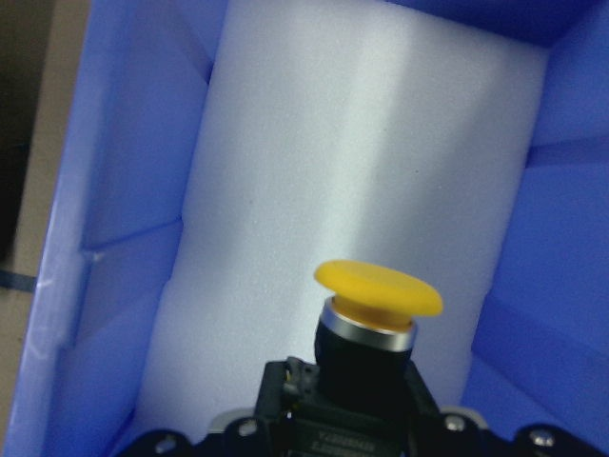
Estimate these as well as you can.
### Give me the range from the camera to the spot at pixel [322, 383]. (Unit: centimeters) No need to be exact. Digits only.
14

### Give me the range from the camera to the spot at pixel [7, 160]. (Unit: centimeters) No need to be exact. Digits only.
26

### Give me the range from the camera to the spot at pixel [108, 372]. (Unit: centimeters) No need to be exact. Digits only.
18

### Give me the range from the camera to the spot at pixel [108, 154]. (Unit: centimeters) No need to be exact. Digits only.
13

